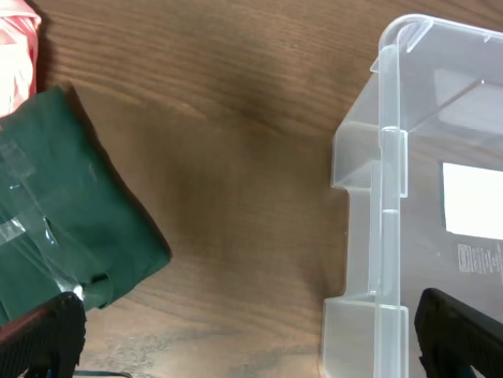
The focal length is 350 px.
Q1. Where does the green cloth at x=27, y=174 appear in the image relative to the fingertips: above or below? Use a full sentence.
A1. In the image, the green cloth at x=27, y=174 is above the fingertips.

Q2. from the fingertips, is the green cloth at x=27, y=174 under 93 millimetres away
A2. no

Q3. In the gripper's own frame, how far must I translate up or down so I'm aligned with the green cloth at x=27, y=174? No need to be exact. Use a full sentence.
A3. The up/down move of the end effector in its own frame that lines it up with the green cloth at x=27, y=174 is 32 millimetres down.

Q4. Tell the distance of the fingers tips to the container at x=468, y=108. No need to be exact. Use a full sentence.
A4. The distance separating the container from the fingertips is 313 millimetres.

